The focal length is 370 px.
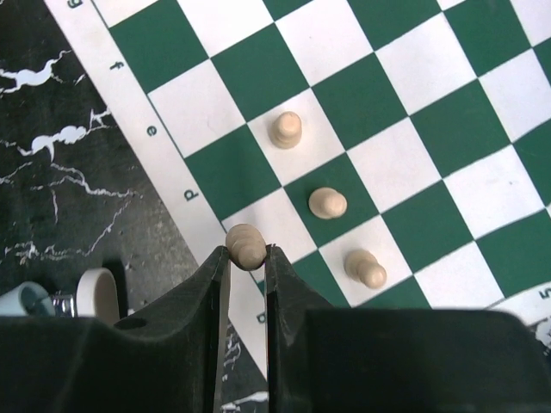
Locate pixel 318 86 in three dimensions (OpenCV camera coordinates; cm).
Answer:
(2.1, -6.0, 18.9)

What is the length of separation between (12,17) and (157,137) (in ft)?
0.306

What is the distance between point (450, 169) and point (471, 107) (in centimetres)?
3.3

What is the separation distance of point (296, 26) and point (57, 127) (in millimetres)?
131

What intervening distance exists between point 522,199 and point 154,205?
0.191 m

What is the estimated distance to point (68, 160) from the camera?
187 millimetres

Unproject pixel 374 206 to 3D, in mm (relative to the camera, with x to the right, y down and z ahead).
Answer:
(51, 0, 194)

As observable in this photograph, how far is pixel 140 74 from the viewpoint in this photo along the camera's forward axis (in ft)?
0.608

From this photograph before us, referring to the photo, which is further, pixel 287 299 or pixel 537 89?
pixel 537 89

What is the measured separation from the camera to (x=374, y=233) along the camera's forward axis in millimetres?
195

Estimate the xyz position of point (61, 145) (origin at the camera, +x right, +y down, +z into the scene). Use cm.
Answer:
(-10.9, -3.1, 18.7)

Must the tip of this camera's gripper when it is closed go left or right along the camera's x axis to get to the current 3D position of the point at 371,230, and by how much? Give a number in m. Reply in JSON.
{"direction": "right", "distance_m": 0.061}

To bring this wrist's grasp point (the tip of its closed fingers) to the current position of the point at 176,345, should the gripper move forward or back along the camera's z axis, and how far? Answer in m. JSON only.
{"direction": "back", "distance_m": 0.091}

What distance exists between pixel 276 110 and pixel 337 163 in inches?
1.61

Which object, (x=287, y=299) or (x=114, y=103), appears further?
(x=114, y=103)

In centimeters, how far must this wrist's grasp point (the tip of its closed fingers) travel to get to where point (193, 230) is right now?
5.3

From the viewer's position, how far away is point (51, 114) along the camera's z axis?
0.186m

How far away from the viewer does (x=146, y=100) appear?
0.186 m

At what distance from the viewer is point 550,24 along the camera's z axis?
0.631 feet

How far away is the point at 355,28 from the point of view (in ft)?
0.617

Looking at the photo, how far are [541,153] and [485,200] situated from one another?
0.038 meters

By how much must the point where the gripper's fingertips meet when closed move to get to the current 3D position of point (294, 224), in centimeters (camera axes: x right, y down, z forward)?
(2.1, -1.0, 4.4)

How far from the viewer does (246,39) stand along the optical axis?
186 millimetres

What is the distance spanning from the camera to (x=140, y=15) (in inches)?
7.22
